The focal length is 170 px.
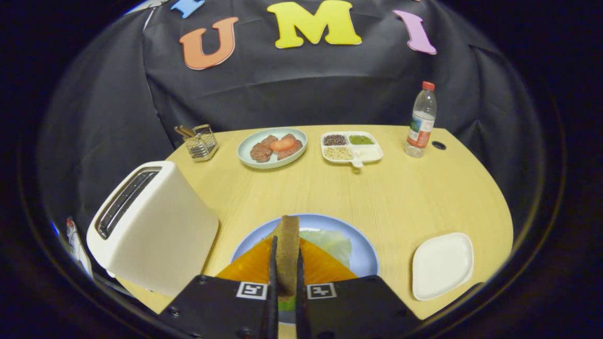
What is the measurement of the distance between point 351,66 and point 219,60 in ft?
1.883

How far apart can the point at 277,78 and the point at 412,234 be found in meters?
0.736

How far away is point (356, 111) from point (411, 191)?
1.619 ft

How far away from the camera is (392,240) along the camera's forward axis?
0.777 feet

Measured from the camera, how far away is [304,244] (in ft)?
0.424

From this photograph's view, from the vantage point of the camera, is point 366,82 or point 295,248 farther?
point 366,82

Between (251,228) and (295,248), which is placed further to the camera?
(251,228)

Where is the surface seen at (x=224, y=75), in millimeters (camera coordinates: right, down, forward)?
(-337, -476, 578)

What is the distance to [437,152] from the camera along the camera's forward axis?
406 mm

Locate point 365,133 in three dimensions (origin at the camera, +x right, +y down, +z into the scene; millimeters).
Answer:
(208, -131, 507)

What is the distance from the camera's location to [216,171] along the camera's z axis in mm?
432

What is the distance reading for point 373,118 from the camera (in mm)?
684

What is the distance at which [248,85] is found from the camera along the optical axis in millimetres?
615

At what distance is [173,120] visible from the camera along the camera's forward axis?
0.701m

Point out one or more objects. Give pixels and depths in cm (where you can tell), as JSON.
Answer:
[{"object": "white toaster", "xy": [154, 228]}, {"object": "white square tray", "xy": [442, 264]}, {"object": "water bottle", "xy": [421, 120]}, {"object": "wooden table", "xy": [398, 193], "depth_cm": 32.0}, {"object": "blue plate", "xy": [367, 259], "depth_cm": 19.9}, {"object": "wire basket", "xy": [201, 142]}]

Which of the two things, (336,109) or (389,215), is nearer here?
(389,215)

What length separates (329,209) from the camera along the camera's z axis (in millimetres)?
309

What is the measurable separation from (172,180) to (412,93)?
0.892 m
